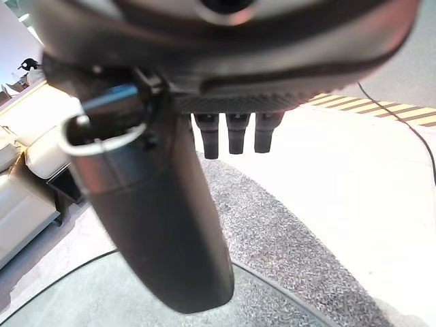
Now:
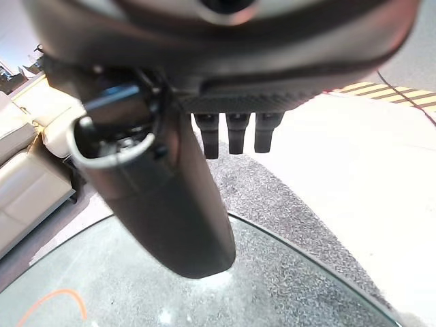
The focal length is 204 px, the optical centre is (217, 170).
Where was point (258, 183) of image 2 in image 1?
[251, 200]
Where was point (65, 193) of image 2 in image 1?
[48, 215]
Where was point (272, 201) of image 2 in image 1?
[266, 219]
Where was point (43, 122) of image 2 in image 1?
[27, 142]
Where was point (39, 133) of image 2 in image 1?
[22, 154]
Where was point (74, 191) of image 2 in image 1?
[59, 213]
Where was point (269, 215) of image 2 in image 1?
[264, 234]
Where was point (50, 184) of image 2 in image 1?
[33, 207]
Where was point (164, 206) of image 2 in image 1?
on the gripper
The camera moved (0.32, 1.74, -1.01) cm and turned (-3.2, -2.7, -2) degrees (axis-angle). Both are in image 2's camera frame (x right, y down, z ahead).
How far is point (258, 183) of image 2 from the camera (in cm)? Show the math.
Match in image 1: (251, 200)
Lens distortion: small
With the camera's turn undone = (251, 200) rotated by (3.2, 2.7, 2) degrees = (260, 190)
Shift in y = 190 − 183 = 7 px, too small to triangulate
Depth by eye ≈ 54.3 cm
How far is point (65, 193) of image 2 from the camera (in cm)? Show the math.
Match in image 1: (48, 215)
Lens distortion: small
With the camera's turn undone = (48, 215) rotated by (3.2, 2.7, 2) degrees = (64, 196)
Shift in y = 196 − 193 = 3 px, too small to triangulate
Depth by eye ≈ 103.1 cm
